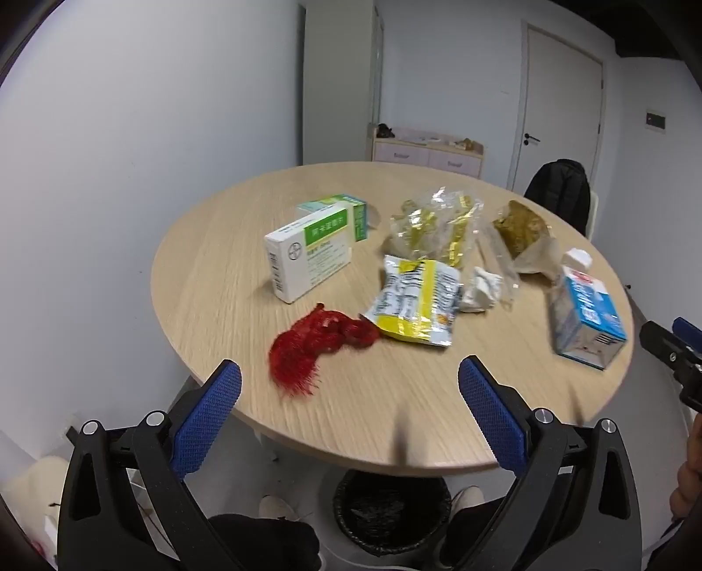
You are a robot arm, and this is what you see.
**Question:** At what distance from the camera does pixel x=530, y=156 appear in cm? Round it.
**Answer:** Looks like 180 cm.

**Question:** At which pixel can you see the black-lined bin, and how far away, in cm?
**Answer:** x=390, y=510, 58 cm

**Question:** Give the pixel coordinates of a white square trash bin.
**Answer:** There isn't a white square trash bin in this view.

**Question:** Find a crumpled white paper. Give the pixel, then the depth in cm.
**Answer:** x=480, y=287, 21 cm

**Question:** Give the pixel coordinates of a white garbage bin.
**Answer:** This photo doesn't show any white garbage bin.

